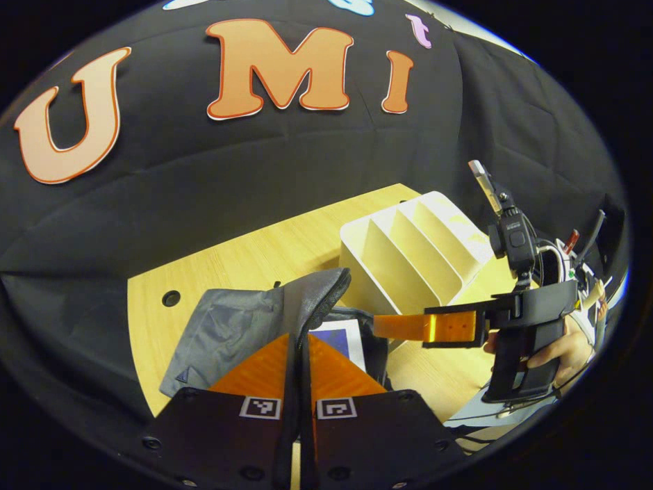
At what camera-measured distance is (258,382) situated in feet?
0.258

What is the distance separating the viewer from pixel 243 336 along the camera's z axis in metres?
0.382

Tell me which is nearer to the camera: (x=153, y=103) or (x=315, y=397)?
(x=315, y=397)

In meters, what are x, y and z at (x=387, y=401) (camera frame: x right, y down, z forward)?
(0.027, 0.068, 0.064)

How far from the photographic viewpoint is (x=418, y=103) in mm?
632

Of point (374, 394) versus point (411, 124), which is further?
point (411, 124)

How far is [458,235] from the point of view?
46.9cm

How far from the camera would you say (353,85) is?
0.461 m

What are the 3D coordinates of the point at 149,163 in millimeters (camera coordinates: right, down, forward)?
(-357, -198, 321)

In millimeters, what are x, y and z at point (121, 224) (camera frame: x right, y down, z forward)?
(-481, -60, 357)

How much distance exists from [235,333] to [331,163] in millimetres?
592

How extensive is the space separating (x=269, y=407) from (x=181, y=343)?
430 millimetres

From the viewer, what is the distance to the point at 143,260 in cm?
46.7

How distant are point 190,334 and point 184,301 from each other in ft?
0.431

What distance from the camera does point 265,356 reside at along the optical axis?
0.104 metres

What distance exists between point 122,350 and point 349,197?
1.005 metres

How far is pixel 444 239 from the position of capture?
489 millimetres

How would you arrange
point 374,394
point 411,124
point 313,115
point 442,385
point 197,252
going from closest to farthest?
point 374,394 → point 442,385 → point 313,115 → point 197,252 → point 411,124

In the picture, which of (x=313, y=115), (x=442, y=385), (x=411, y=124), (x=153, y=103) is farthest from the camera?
(x=411, y=124)

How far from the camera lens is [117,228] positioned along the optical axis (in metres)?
0.353

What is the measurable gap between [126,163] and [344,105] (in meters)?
0.566

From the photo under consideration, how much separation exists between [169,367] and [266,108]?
666 millimetres

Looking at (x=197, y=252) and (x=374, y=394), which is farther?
(x=197, y=252)
